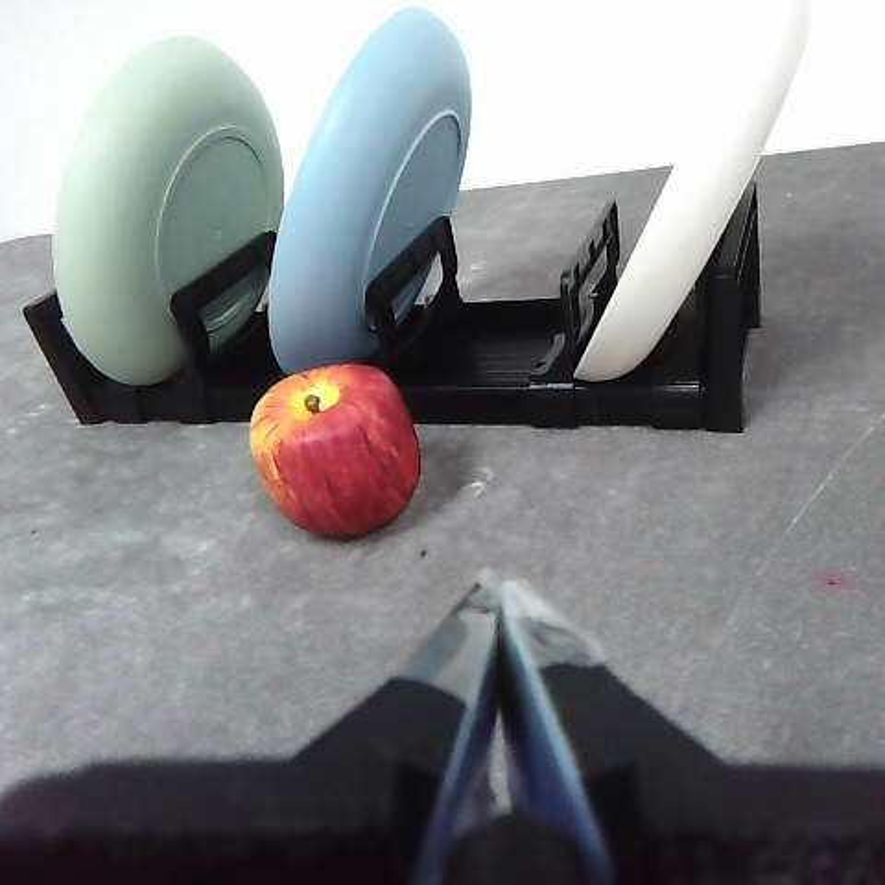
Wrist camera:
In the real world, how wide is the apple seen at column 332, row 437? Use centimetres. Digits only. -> 6.5
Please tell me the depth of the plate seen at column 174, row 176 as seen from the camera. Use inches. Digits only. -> 16.3
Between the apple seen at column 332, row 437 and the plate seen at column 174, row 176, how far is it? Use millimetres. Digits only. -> 180
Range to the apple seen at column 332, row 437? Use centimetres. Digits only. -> 33.2
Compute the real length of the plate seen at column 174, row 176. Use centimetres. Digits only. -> 17.0
